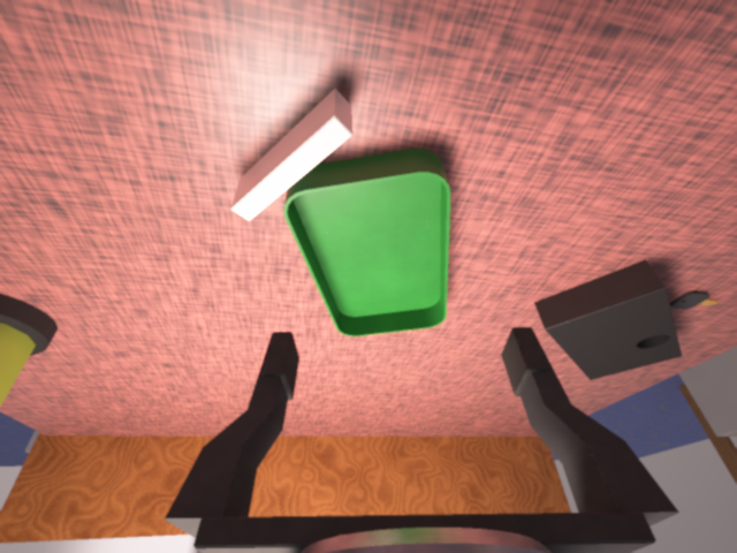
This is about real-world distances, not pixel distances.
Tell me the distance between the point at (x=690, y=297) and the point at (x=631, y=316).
85mm
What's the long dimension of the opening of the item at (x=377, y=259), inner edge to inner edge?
168mm
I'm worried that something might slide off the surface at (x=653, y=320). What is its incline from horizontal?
0 deg
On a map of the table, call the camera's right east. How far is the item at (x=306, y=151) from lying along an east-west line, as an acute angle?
40 deg
